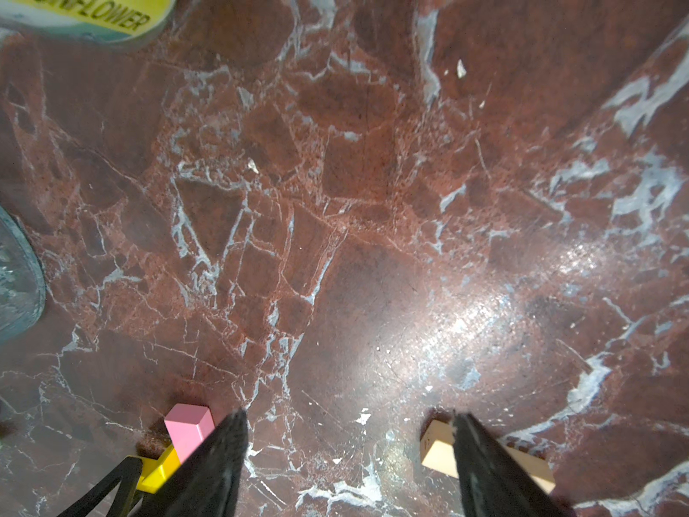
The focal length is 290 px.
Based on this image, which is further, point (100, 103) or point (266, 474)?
point (266, 474)

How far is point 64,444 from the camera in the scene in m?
0.30

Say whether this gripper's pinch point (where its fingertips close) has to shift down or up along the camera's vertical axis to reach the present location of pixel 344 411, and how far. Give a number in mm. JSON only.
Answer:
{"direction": "down", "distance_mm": 51}

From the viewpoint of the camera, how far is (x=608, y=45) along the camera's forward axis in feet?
0.36

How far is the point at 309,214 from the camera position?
0.519 feet

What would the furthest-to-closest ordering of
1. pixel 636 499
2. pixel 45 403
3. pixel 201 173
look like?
pixel 45 403, pixel 636 499, pixel 201 173

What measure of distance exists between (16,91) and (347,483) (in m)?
0.32

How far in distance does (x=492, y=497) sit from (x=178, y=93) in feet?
0.64

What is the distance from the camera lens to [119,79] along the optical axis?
151mm

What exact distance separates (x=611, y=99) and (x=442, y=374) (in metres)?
0.15

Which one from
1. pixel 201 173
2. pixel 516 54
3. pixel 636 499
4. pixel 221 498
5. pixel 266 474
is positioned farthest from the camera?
pixel 266 474

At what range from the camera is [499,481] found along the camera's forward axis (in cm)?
6.5

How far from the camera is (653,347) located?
0.486 feet

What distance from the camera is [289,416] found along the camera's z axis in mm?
220

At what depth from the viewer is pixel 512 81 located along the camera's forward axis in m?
0.12

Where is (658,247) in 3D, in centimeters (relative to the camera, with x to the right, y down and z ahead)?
(14.5, -0.5, 13.1)

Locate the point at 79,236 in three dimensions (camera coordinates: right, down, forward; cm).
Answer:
(-17.6, -1.4, 19.6)

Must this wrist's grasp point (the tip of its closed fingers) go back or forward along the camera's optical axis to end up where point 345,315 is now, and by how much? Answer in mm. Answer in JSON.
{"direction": "forward", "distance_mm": 83}

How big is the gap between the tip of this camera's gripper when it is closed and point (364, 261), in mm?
84

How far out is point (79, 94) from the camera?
0.520ft

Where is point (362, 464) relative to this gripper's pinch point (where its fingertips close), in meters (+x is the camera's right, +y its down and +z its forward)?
(0.012, 0.097, 0.128)

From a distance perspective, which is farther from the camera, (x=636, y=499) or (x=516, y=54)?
(x=636, y=499)

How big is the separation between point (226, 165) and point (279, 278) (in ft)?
0.22

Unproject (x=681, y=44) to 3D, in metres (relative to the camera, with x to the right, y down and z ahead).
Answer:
(0.125, -0.074, 0.105)

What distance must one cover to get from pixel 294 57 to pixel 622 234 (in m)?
0.17

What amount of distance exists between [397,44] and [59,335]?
0.31 meters

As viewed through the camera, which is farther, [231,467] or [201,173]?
[201,173]
